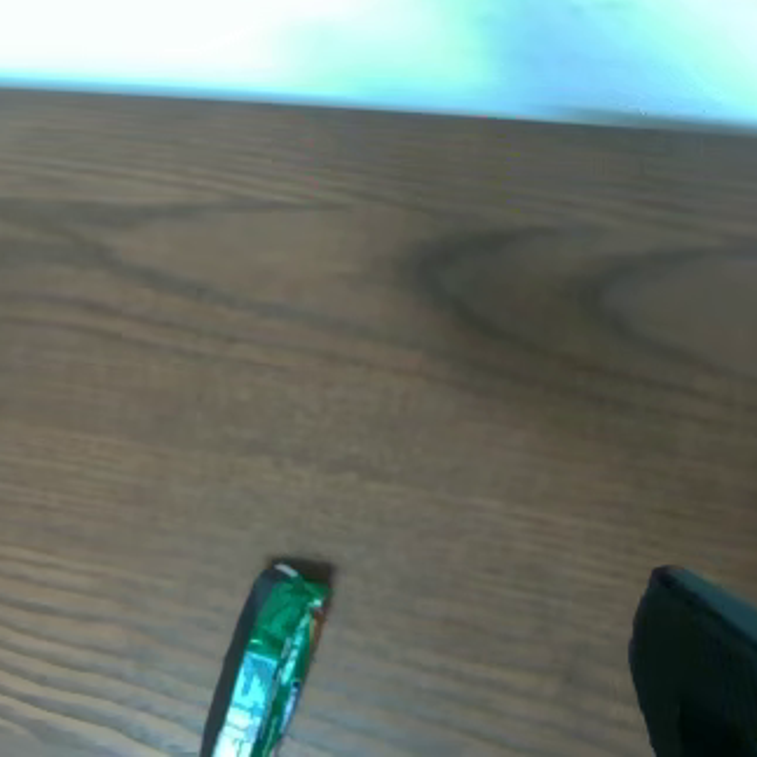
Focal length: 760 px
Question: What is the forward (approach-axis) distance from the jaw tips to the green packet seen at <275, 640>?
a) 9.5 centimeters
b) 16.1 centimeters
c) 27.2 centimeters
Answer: b

